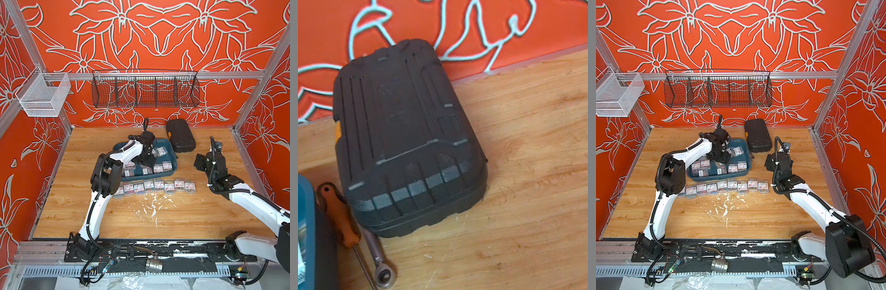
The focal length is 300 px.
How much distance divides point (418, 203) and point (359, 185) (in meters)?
0.058

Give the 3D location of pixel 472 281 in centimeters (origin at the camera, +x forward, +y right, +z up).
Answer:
(27.0, 2.8, -12.0)

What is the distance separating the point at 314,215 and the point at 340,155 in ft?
0.226

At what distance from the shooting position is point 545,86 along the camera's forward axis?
415mm

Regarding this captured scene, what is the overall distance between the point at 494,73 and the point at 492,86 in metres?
0.035

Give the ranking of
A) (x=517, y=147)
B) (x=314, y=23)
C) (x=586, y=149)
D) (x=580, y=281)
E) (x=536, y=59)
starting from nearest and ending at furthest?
(x=580, y=281) → (x=586, y=149) → (x=517, y=147) → (x=314, y=23) → (x=536, y=59)

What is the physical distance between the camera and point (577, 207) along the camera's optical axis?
0.941ft

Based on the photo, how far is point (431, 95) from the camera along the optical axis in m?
0.355

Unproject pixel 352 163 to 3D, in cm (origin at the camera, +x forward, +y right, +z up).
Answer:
(31.6, -8.6, -1.9)

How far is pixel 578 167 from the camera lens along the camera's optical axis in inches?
12.44

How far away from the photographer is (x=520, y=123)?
38.3 cm

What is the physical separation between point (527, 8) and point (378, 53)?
21.8 cm

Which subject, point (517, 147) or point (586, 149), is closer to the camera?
point (586, 149)

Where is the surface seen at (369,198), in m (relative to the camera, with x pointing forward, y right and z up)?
(0.283, -0.065, -0.047)

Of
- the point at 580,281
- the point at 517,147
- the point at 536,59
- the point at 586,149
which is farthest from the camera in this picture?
the point at 536,59

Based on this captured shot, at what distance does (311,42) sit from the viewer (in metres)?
0.462

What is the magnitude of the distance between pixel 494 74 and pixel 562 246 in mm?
275

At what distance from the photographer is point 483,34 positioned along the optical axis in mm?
467

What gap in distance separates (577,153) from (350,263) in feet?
0.897

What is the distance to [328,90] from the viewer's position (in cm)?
51.0

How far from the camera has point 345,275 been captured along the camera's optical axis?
0.315m

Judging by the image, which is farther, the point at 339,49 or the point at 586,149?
the point at 339,49

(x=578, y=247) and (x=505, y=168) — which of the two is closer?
(x=578, y=247)
